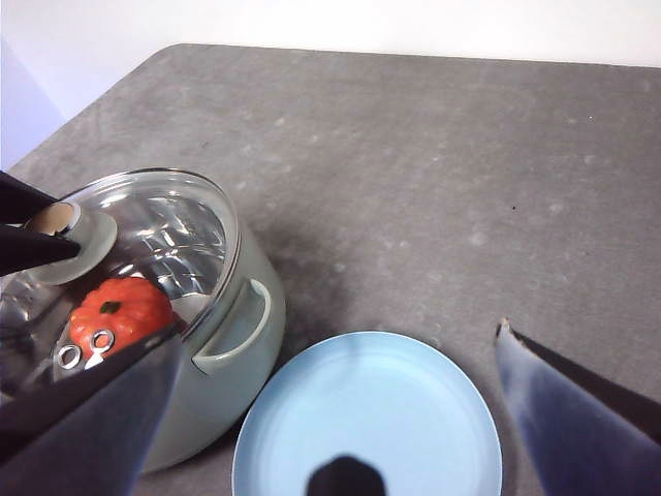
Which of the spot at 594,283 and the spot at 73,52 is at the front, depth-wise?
The spot at 594,283.
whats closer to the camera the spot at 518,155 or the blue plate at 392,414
The blue plate at 392,414.
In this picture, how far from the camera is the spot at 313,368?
0.41 m.
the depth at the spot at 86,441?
0.09 m.
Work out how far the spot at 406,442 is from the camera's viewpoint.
0.36 m.
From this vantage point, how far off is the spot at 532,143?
0.55 m.
